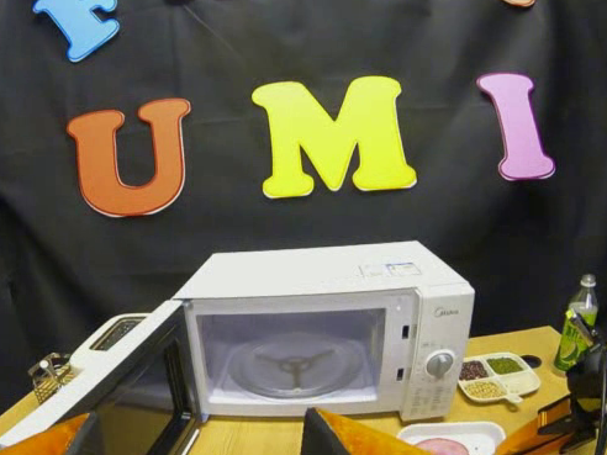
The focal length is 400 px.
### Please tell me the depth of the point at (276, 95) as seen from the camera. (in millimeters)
826 millimeters from the camera.

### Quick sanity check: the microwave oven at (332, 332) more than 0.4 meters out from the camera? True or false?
True

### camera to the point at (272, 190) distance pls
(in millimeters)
841 millimeters, roughly.

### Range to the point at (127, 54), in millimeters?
It's 786 millimeters away.

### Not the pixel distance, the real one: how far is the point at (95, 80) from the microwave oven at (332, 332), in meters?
I'd say 0.821 meters.

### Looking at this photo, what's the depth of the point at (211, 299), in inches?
Estimated at 18.8 inches.

